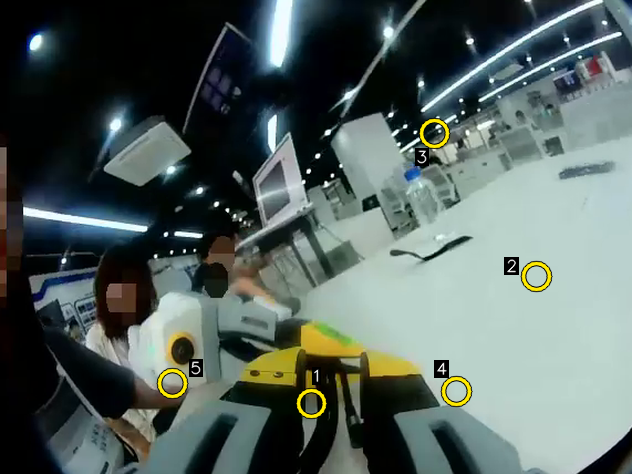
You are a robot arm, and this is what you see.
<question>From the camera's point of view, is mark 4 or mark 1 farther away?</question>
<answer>mark 1</answer>
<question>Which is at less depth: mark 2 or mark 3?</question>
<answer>mark 2</answer>
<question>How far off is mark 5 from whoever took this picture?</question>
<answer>12.9 cm</answer>
